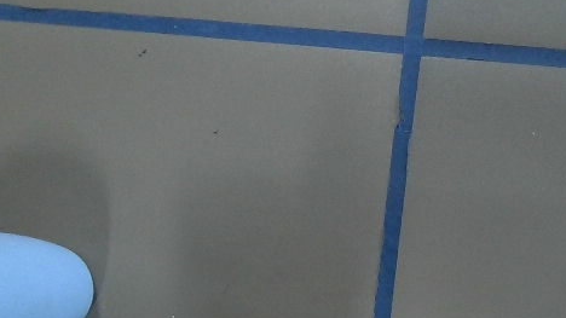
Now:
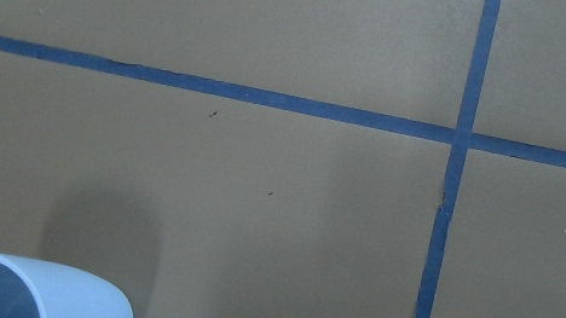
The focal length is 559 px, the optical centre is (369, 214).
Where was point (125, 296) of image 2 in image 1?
[79, 258]
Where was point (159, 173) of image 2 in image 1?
[94, 124]
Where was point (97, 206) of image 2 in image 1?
[36, 167]
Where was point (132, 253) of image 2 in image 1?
[80, 212]
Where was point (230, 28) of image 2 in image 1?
out of view
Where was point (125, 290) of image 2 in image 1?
[78, 252]
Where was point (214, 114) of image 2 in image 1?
[144, 52]
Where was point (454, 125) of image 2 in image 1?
[403, 32]
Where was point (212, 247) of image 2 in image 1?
[162, 196]
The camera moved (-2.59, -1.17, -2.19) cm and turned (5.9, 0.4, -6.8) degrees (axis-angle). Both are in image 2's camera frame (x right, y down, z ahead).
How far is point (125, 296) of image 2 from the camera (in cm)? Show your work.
Same point in image 1: (79, 258)
Lens distortion: small
Without the rotation = (79, 258) rotated by (-5.9, -0.4, 6.8) degrees = (64, 281)
Disparity in x = 64 − 125 = -61 px
Pixels from centre = 64 − 369 = -305 px
Depth = (focal length × move right − pixels from centre × move ahead) / disparity = (559 × (-2.59) − (-305) × (-2.19)) / (-61) = (-1447.81 − 667.95) / (-61) = -2115.76 / (-61) = 34.7 cm
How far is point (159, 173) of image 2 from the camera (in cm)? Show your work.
Same point in image 1: (94, 124)
Lens distortion: small
Without the rotation = (94, 124) rotated by (-5.9, -0.4, 6.8) degrees = (102, 150)
Disparity in x = 102 − 159 = -57 px
Pixels from centre = 102 − 369 = -267 px
Depth = (focal length × move right − pixels from centre × move ahead) / disparity = (559 × (-2.59) − (-267) × (-2.19)) / (-57) = (-1447.81 − 584.73) / (-57) = -2032.54 / (-57) = 35.7 cm
